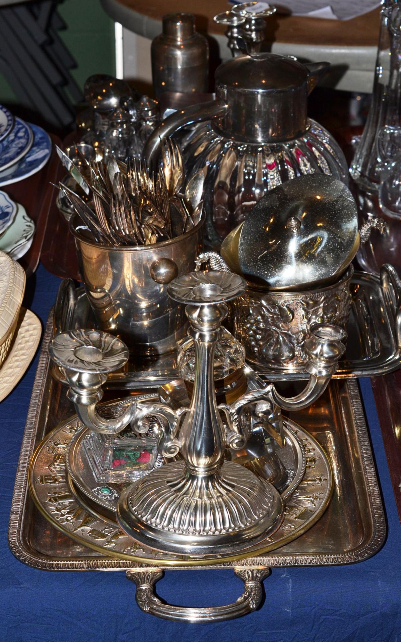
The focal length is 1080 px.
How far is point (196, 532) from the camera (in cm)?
103.6
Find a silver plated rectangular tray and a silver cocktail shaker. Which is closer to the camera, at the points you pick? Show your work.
Silver plated rectangular tray: pixel (311, 547), depth ≈ 106.3 cm
Silver cocktail shaker: pixel (179, 56), depth ≈ 174.4 cm
Depths: 106.3 < 174.4
Answer: silver plated rectangular tray
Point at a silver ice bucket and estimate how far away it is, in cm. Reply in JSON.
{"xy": [136, 287], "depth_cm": 122.5}
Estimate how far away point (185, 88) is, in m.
1.796
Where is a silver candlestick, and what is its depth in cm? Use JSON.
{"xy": [196, 430], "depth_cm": 102.5}
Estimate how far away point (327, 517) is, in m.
1.100
